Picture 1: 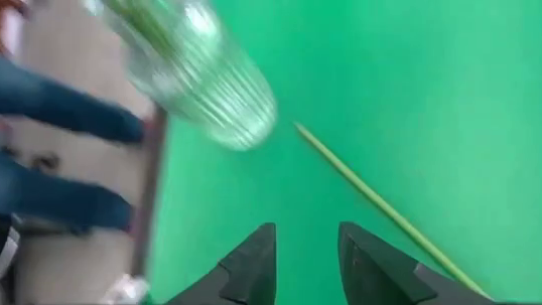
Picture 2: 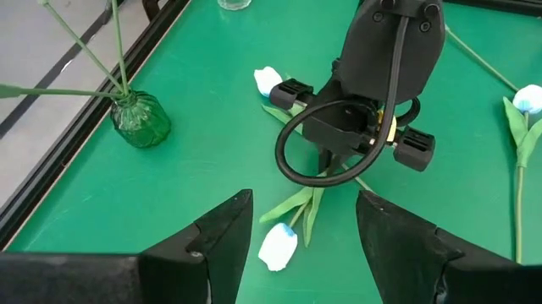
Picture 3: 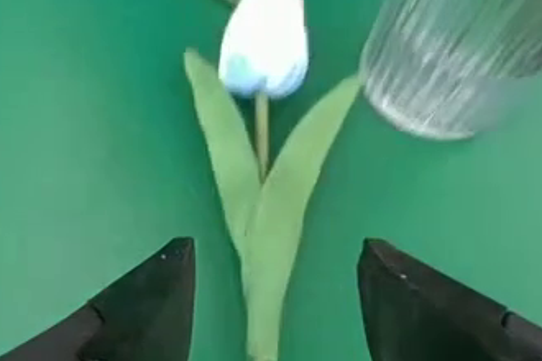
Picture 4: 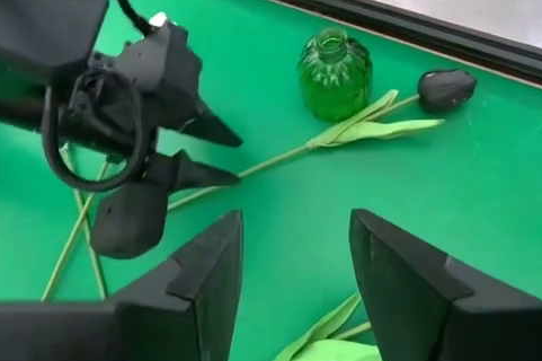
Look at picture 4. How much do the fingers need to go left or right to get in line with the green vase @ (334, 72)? Something like 0.05 metres to the right.
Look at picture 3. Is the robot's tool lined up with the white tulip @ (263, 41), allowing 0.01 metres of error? No.
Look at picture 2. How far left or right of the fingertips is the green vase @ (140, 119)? Probably 0.18 metres to the left.
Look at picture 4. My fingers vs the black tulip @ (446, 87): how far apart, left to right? Approximately 0.14 metres to the right.
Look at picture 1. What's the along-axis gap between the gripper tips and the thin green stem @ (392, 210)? 0.09 metres or so.
